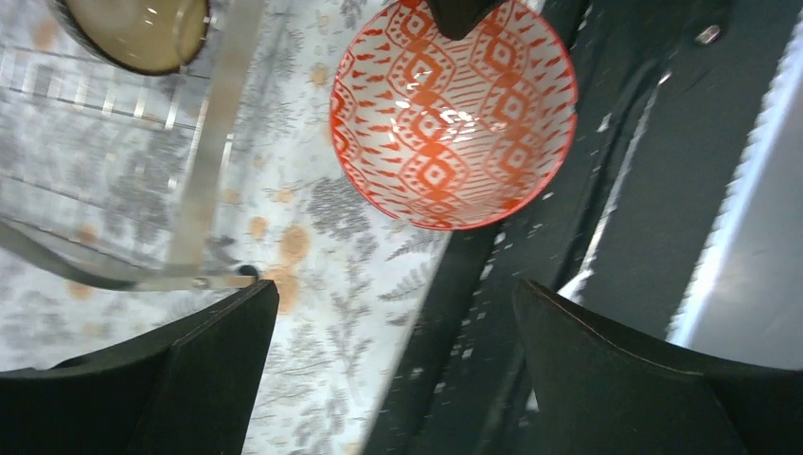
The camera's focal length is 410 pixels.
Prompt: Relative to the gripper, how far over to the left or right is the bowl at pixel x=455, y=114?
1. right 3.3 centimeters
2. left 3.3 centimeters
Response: 1

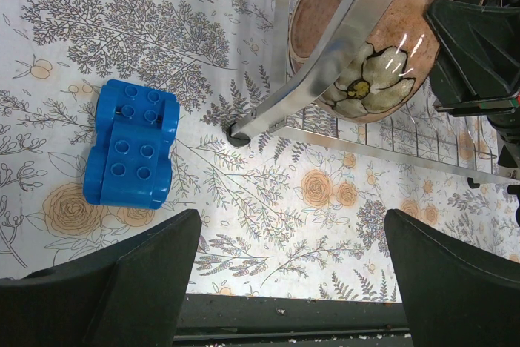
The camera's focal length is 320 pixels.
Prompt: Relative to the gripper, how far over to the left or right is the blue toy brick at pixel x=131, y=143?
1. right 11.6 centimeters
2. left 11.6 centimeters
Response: 2

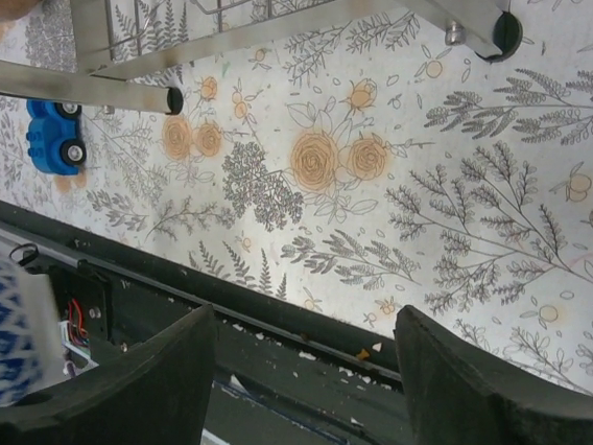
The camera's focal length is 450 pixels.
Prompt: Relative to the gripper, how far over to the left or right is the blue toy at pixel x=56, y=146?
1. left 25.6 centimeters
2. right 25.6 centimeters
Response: 1

